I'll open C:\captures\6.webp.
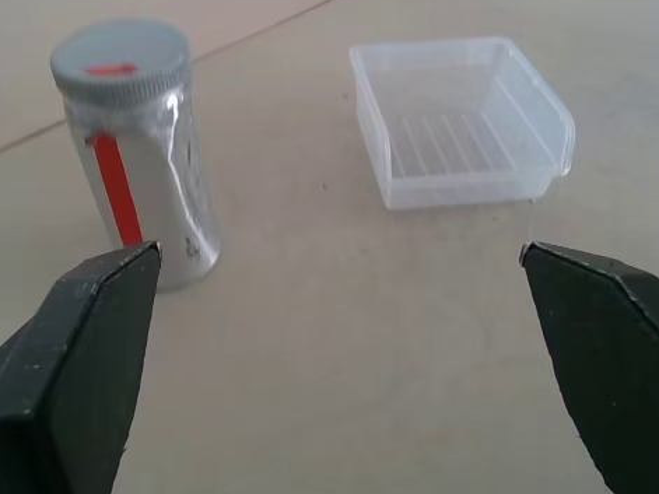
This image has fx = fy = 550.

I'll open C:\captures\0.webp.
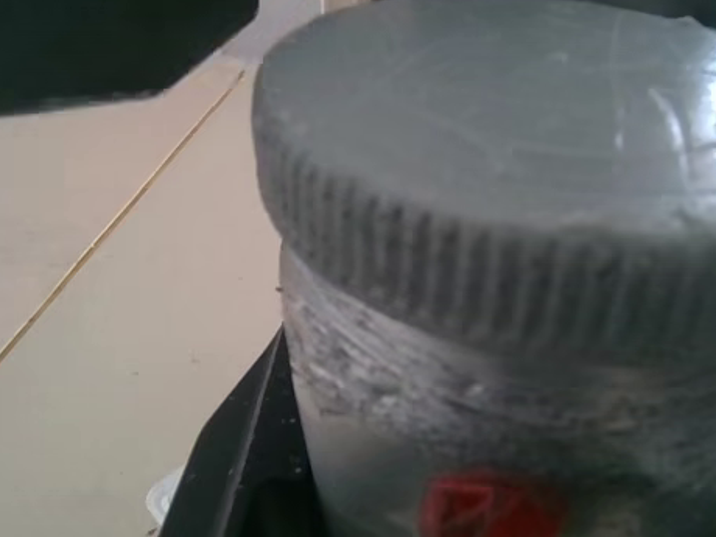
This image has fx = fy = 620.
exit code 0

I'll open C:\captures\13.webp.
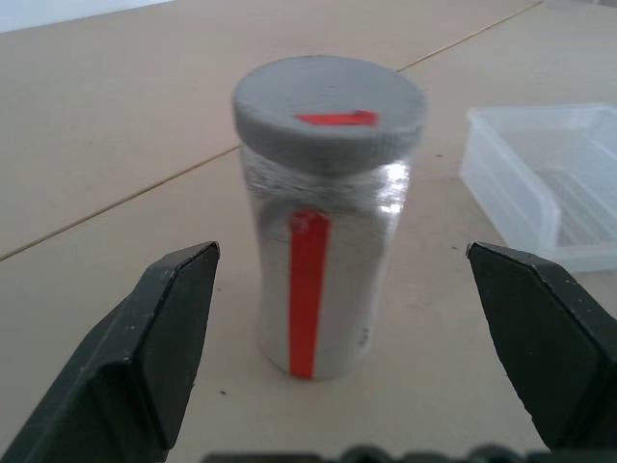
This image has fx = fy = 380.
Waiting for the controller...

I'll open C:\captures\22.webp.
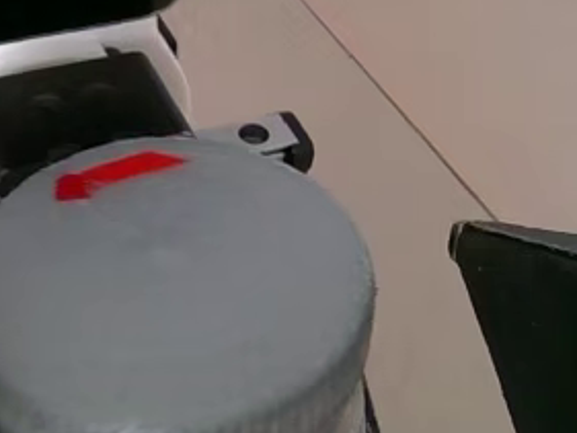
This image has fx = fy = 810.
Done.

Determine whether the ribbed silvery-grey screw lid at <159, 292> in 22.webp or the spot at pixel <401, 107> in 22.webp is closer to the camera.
ribbed silvery-grey screw lid at <159, 292> in 22.webp
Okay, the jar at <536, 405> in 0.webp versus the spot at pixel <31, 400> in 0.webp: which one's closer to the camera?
jar at <536, 405> in 0.webp
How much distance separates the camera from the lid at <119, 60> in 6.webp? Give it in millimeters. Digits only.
188
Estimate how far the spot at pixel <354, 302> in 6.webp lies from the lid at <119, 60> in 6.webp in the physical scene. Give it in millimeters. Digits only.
140
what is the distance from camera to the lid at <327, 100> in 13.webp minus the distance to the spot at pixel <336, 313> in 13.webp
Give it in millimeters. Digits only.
-33
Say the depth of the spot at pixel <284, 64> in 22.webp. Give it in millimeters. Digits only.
501
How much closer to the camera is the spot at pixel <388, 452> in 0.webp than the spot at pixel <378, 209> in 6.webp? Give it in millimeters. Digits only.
234
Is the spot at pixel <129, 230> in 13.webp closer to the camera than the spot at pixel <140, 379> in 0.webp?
yep
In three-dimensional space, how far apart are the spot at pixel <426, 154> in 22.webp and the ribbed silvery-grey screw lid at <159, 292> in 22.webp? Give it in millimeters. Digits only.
379
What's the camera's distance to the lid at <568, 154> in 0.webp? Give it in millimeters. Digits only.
51
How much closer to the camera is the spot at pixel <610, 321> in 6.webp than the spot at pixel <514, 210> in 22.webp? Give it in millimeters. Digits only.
349
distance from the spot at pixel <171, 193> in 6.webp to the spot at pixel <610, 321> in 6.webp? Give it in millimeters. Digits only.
175
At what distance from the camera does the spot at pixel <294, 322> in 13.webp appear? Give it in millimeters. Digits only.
125
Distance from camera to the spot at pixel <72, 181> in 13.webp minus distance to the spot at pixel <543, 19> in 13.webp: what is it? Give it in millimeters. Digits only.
-310
